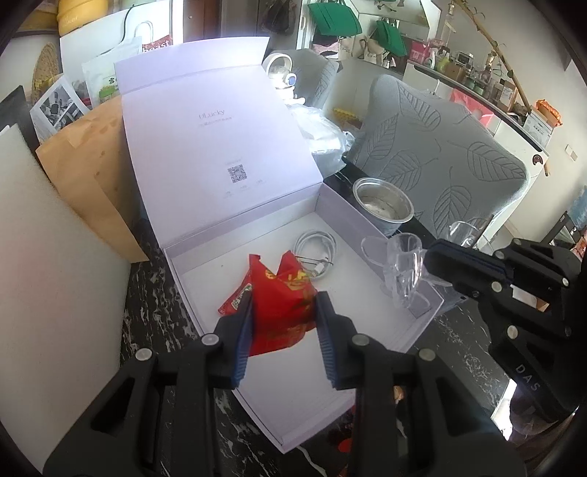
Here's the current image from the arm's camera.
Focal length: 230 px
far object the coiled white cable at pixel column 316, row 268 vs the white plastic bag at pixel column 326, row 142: the white plastic bag
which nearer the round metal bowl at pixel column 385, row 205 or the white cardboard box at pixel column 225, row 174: the white cardboard box
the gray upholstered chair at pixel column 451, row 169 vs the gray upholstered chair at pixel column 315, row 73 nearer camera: the gray upholstered chair at pixel column 451, row 169
